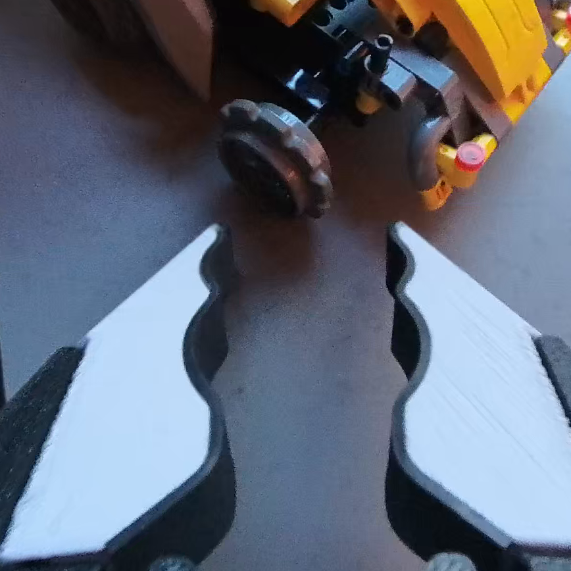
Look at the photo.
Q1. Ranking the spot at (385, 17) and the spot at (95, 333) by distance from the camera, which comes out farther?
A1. spot at (385, 17)

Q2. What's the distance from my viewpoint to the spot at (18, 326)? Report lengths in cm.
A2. 15.8

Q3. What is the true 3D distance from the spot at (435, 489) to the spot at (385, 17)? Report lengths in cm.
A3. 12.9

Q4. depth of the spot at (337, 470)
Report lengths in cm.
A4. 14.9

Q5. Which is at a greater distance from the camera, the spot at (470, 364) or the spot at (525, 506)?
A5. spot at (470, 364)

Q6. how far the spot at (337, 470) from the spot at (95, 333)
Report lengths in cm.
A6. 8.3

